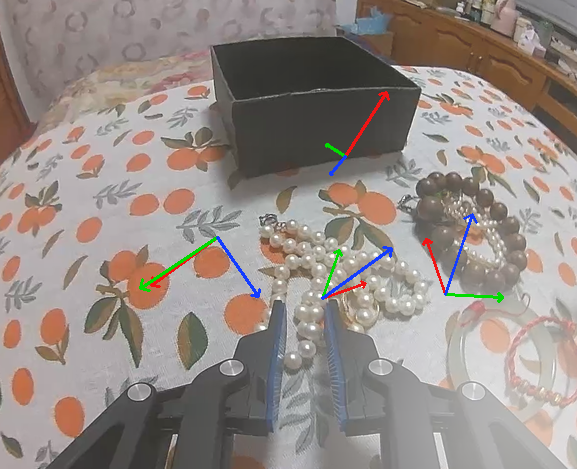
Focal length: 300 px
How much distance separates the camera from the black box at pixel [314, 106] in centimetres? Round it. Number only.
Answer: 17
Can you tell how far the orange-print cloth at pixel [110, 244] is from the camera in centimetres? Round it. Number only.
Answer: 16
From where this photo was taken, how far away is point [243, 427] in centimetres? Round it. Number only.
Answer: 7
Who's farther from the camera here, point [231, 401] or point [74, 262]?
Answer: point [74, 262]
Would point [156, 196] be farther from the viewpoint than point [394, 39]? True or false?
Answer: False.
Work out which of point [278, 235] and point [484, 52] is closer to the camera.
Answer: point [278, 235]
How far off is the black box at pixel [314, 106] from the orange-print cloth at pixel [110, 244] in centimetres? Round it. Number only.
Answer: 15
